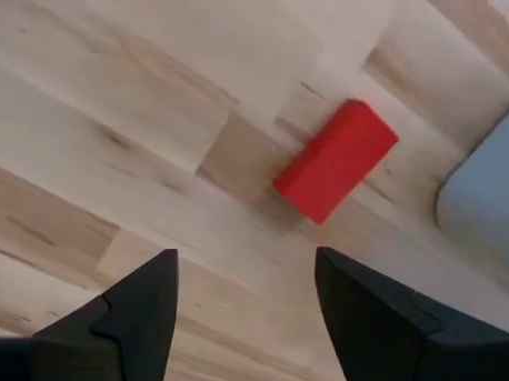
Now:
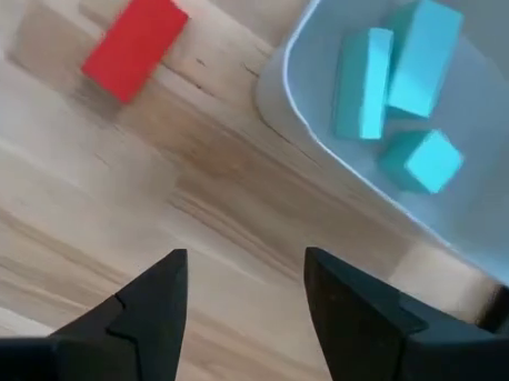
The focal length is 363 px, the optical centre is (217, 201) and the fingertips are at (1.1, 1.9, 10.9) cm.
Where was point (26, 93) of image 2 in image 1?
[212, 205]
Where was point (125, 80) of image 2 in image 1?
[322, 200]
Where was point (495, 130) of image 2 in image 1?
out of view
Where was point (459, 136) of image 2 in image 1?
out of view
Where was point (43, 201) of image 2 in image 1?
[220, 304]
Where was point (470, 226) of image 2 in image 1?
out of view
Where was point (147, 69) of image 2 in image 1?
[349, 187]
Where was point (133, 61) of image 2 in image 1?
[336, 179]
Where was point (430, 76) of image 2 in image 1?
out of view
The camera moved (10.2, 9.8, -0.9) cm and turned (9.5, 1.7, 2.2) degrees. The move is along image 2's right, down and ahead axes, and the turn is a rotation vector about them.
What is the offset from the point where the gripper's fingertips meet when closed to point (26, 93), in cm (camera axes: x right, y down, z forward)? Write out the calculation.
Same point in image 1: (212, 205)
Lens distortion: small
With the camera's turn undone = (212, 205) rotated by (-9.5, -1.7, -2.2) degrees = (202, 266)
Disparity in x = 202 - 26 = 176 px
Pixels from centre = 202 - 217 = -15 px
Depth = (focal length * move right - pixels from centre * move ahead) / disparity = (363 * 10.2 - (-15) * (-0.9)) / 176 = (3702.6 - 13.5) / 176 = 3689.1 / 176 = 21.0 cm
Right of the camera ~ -11.2 cm
Down from the camera ~ -6.3 cm
Offset = (right, down, depth) - fingertips = (-11.2, -6.3, 21.0) - (1.1, 1.9, 10.9) = (-12.3, -8.2, 10.1) cm
If I closed now, would that point be between the fingertips? no
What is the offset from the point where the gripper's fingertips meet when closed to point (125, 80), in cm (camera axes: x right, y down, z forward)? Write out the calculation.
Same point in image 1: (322, 200)
Lens distortion: small
With the camera's turn undone = (322, 200) rotated by (-9.5, -1.7, -2.2) degrees = (313, 257)
Disparity in x = 313 - 125 = 188 px
Pixels from centre = 313 - 217 = 96 px
Depth = (focal length * move right - pixels from centre * move ahead) / disparity = (363 * 10.2 - 96 * (-0.9)) / 188 = (3702.6 - (-86.4)) / 188 = 3789 / 188 = 20.2 cm
Right of the camera = (x - centre x) * depth / focal length = (125 - 217) * 20.2 / 363 = -5.1 cm
Down from the camera = (y - centre y) * depth / focal length = (80 - 201) * 20.2 / 363 = -6.7 cm
Offset = (right, down, depth) - fingertips = (-5.1, -6.7, 20.2) - (1.1, 1.9, 10.9) = (-6.2, -8.6, 9.3) cm
If I closed now, would that point be between the fingertips? no
